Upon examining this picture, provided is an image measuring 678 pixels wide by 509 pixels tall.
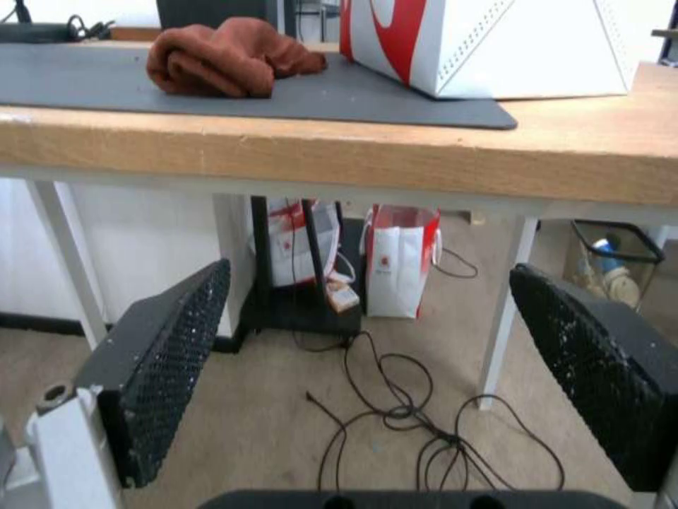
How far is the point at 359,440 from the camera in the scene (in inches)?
38.26

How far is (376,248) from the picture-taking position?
1194 millimetres

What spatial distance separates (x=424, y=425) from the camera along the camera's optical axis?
3.286ft

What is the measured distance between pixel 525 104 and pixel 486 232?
1.588 metres

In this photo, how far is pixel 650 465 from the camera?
76 millimetres

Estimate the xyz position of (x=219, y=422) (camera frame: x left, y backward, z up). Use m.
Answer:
(0.359, -1.001, -0.357)

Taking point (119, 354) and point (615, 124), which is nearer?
point (119, 354)

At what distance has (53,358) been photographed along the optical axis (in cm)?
114.4

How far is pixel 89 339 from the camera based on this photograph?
108.1 cm

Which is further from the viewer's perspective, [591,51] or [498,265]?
[498,265]

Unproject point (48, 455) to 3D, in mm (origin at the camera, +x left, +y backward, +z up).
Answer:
(53, -61, -26)

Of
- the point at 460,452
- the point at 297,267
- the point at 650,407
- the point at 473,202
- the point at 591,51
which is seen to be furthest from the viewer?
the point at 297,267

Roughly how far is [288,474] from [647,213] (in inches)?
35.02

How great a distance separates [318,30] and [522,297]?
1851mm

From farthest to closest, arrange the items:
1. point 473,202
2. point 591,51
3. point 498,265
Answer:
point 498,265, point 591,51, point 473,202

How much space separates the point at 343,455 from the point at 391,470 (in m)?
0.131

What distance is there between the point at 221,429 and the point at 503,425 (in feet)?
2.682

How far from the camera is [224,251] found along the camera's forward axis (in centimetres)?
106.1

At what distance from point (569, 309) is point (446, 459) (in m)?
0.950

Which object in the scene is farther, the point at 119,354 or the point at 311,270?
the point at 311,270

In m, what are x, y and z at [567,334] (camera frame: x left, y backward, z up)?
(-0.064, -0.098, -0.016)

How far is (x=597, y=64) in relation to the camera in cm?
30.2

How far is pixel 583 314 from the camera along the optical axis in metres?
0.094
